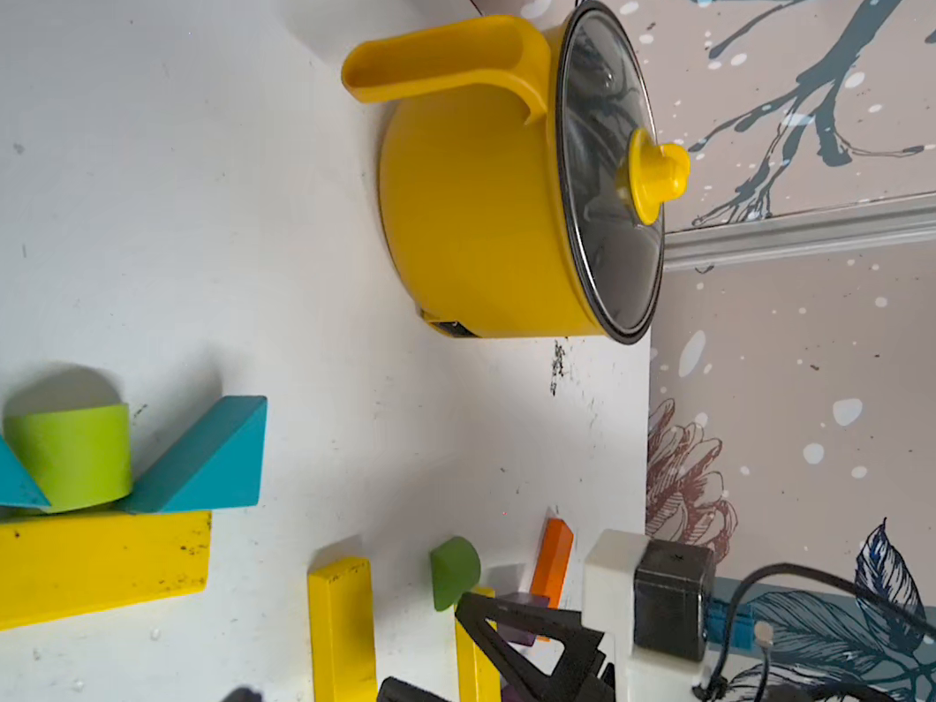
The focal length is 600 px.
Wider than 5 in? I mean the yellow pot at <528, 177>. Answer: yes
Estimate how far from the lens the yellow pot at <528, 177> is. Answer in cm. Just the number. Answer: 28.0
